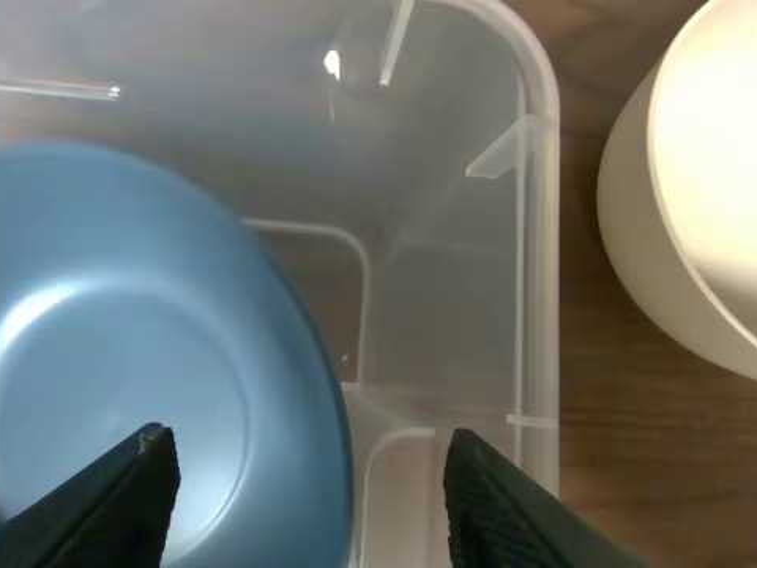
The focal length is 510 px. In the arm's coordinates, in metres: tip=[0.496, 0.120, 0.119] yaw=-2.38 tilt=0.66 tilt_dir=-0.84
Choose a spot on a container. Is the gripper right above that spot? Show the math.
Container: pixel (352, 112)
Where the gripper would land: (301, 447)
Offset right in the image ~ 0.024 m
Offset up in the image ~ 0.144 m
Image right, in the arm's axes = (cos(yaw), sin(yaw)) = (cos(-2.38), sin(-2.38)) = (-0.724, -0.690)
Image up, in the arm's axes = (-sin(yaw), cos(yaw)) = (0.690, -0.724)
Move = offset right * image right + offset up * image up = 0.024 * (-0.724, -0.690) + 0.144 * (0.690, -0.724) = (0.082, -0.121) m
Target = tip + move = (0.496, 0.120) + (0.082, -0.121) = (0.578, -0.001) m
Length of the move = sqrt(0.082**2 + (-0.121)**2) = 0.146 m
Lined up (within 0.02 m)? 0.146 >= 0.02, so no
